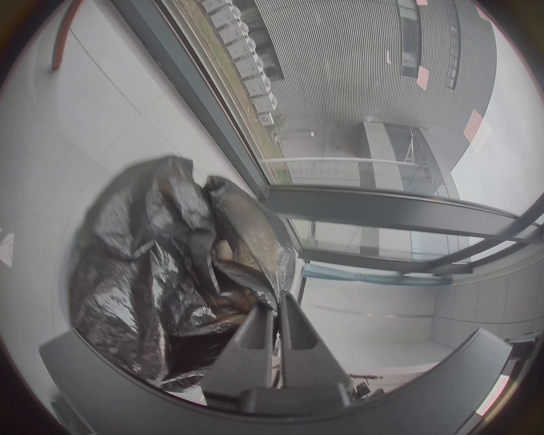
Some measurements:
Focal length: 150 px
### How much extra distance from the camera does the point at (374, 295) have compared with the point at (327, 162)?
About 160.5 cm

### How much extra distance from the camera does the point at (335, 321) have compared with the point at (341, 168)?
About 164.3 cm

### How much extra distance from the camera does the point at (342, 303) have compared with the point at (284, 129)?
About 183.0 cm

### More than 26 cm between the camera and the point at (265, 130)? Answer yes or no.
Yes

